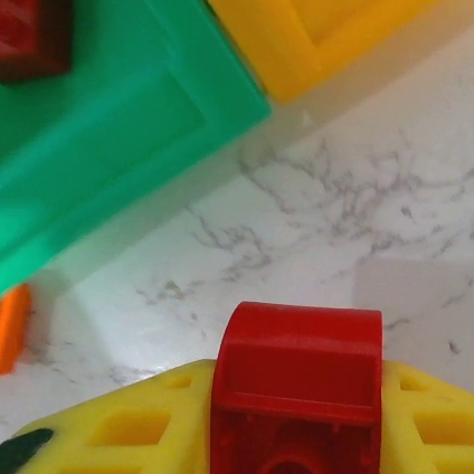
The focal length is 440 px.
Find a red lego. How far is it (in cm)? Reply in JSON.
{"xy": [295, 410], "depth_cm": 7.5}
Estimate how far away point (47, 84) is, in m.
0.165
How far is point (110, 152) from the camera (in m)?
0.118
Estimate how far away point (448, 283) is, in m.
0.127
